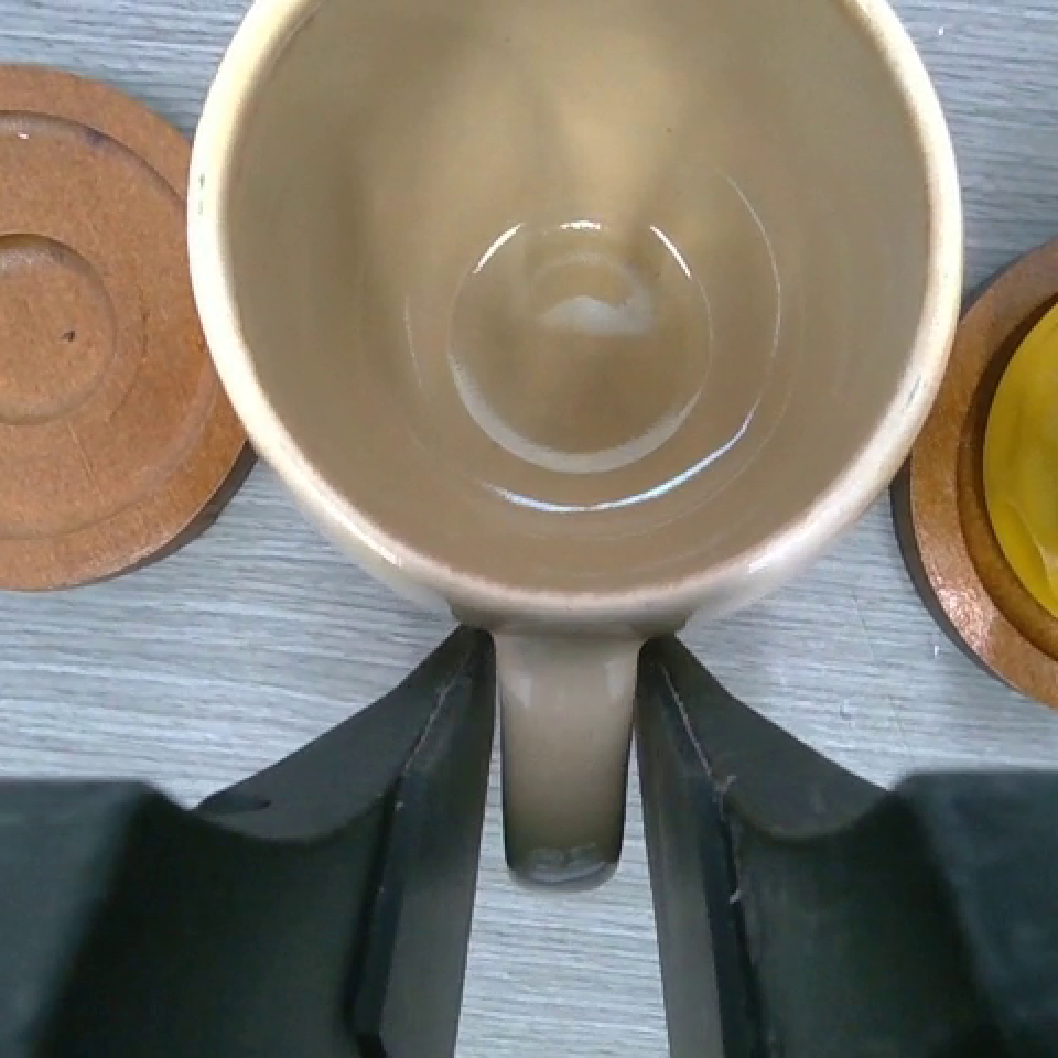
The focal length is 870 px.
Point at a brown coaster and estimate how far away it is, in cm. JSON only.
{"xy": [65, 435], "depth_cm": 18.4}
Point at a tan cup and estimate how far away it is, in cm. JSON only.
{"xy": [578, 287], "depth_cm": 16.7}
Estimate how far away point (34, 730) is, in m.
0.20
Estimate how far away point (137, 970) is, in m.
0.04
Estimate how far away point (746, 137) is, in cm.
12.8
